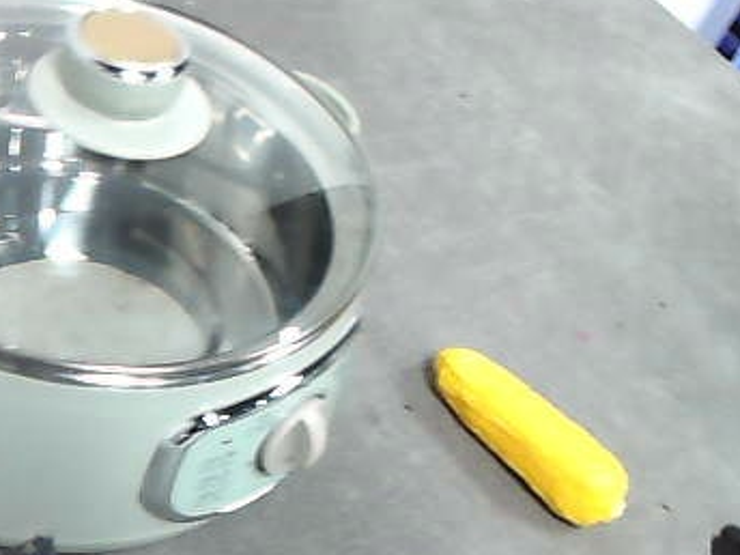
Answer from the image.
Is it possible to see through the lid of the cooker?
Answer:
Yes, it's see-through.
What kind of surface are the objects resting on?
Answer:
A flat grey surface
Say the depth of the lid at (78, 130).
Answer:
375 mm.
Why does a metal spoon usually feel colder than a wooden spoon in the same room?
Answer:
Metal conducts heat away from your hand faster than wood does.
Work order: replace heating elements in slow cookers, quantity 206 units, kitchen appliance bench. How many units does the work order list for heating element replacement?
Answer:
206 units
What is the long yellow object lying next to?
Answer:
It is lying next to a pale green cooking pot with a clear lid.
